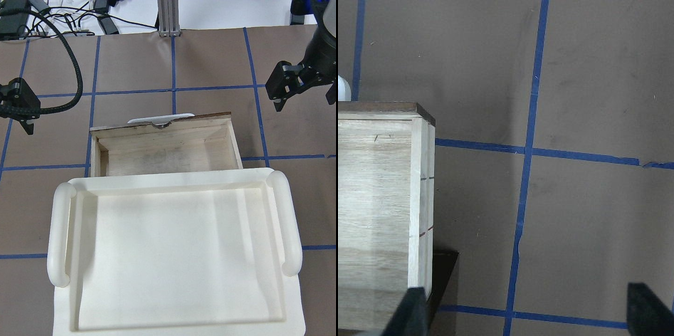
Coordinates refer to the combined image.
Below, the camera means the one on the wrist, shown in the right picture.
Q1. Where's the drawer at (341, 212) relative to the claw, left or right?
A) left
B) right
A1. A

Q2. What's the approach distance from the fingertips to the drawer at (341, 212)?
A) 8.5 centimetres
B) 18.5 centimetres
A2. B

